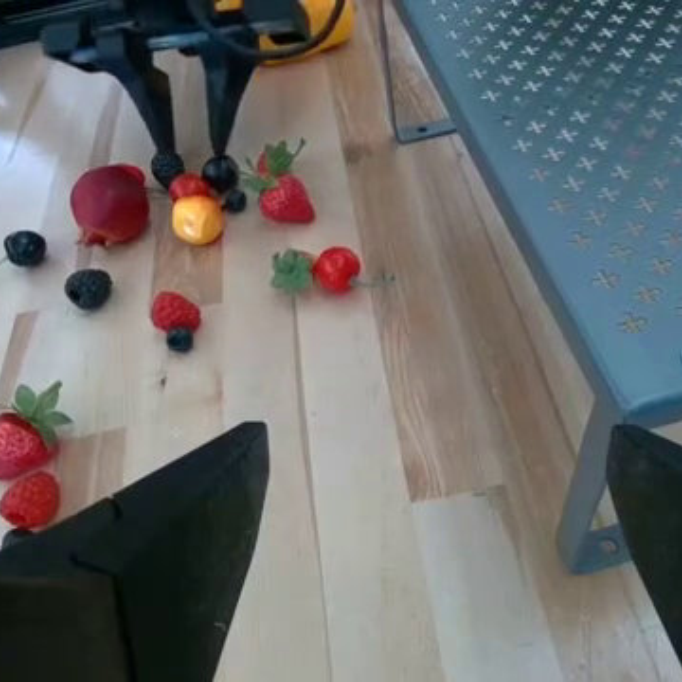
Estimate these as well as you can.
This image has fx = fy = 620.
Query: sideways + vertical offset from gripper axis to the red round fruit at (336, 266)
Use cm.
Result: left: 3.8 cm / down: 2.6 cm
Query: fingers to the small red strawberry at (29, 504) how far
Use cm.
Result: 25.4 cm
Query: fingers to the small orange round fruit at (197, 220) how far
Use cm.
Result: 31.4 cm
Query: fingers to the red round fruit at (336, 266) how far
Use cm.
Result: 24.8 cm
